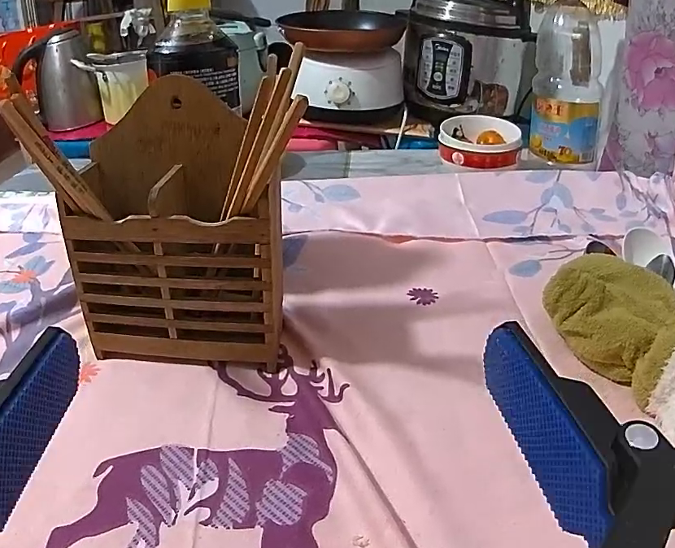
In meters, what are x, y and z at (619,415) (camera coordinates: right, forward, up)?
(0.191, 0.292, -0.102)

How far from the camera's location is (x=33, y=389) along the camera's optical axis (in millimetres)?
87

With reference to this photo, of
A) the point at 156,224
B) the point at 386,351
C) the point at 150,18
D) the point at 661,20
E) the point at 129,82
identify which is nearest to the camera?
the point at 156,224

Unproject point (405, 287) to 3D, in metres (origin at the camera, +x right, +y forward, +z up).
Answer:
(0.059, 0.435, -0.012)

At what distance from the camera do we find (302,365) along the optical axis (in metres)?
0.352

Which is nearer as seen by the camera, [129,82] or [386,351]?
[386,351]

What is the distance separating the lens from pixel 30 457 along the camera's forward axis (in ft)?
0.273

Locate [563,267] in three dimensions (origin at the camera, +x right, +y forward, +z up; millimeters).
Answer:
(165, 339, -1)

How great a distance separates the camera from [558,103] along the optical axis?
62.2cm

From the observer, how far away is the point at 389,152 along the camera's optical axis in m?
0.787

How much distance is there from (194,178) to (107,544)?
0.249m

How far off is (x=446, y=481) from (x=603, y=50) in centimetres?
62.6

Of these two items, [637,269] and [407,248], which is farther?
[407,248]

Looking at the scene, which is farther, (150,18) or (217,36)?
(150,18)

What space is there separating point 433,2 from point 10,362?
88.3cm

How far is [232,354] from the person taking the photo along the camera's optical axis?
34.4 cm

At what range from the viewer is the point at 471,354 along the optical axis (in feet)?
1.165

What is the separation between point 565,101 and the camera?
2.025 feet

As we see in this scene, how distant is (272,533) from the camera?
0.234 m

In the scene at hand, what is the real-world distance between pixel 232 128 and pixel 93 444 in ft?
0.756

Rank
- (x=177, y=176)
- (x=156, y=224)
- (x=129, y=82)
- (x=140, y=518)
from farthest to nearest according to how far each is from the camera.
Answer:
(x=129, y=82)
(x=177, y=176)
(x=156, y=224)
(x=140, y=518)

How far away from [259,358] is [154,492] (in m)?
0.124

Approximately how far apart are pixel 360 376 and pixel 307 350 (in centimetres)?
4.9
